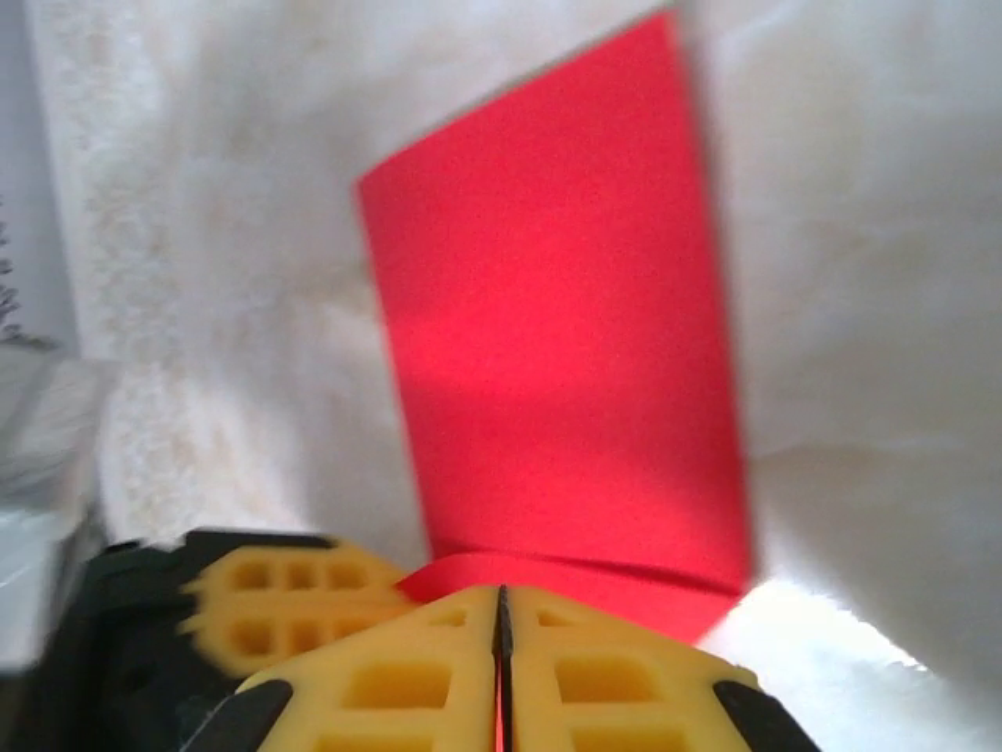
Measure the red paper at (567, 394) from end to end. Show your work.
True span ≈ 10.0 cm
Edge pixels: (516, 89), (596, 564)
Span in the image = √((596 - 516)² + (564 - 89)²) = 482 px
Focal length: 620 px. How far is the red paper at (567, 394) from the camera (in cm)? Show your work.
Depth = focal length × true span / span in the image = 620 × 10.0 / 482 = 12.9 cm
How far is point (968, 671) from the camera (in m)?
0.082
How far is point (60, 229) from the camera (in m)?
0.578
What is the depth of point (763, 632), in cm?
10.3
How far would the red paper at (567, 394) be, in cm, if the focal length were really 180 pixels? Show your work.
Depth = focal length × true span / span in the image = 180 × 10.0 / 482 = 3.7 cm
